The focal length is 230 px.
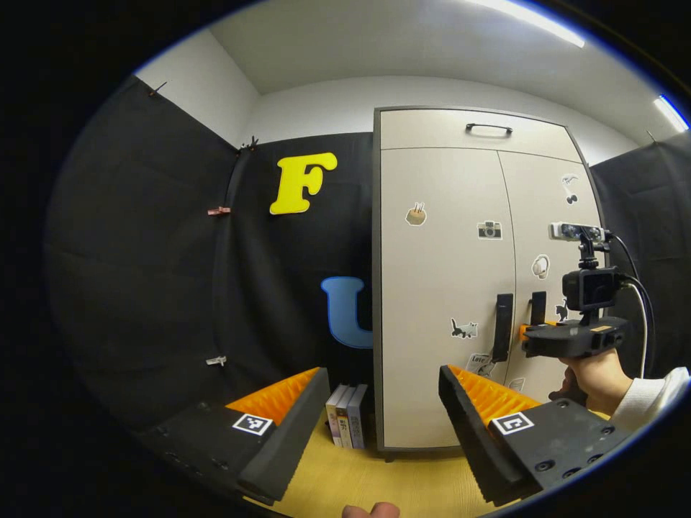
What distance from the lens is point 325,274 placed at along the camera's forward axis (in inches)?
34.77

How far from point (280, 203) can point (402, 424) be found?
0.971 m

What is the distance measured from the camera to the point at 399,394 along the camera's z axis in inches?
15.58

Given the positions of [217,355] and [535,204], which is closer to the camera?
[535,204]

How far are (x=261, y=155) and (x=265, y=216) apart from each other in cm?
39.6

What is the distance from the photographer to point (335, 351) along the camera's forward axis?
0.870 meters

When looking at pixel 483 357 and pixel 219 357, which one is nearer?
pixel 483 357

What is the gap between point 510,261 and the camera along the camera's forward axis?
349mm

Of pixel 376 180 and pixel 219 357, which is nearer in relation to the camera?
pixel 376 180

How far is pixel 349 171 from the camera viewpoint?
0.909 m

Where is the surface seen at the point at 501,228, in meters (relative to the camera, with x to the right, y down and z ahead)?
(0.291, -0.068, 0.359)

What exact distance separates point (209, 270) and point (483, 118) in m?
1.092

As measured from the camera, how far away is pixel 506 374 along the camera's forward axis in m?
0.332

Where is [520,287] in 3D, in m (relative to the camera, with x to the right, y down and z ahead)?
(0.323, 0.062, 0.338)

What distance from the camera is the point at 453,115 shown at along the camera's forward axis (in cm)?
41.5

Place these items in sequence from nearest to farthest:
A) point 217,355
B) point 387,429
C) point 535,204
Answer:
point 535,204
point 387,429
point 217,355

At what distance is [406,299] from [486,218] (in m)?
0.235

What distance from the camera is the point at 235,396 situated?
0.795 meters

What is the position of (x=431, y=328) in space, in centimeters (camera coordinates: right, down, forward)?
(15.5, 14.7, 38.6)

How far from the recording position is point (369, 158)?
90.7cm

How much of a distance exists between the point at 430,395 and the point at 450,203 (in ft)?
1.478

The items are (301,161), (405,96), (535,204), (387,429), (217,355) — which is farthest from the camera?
(405,96)

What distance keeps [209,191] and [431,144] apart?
0.886 meters
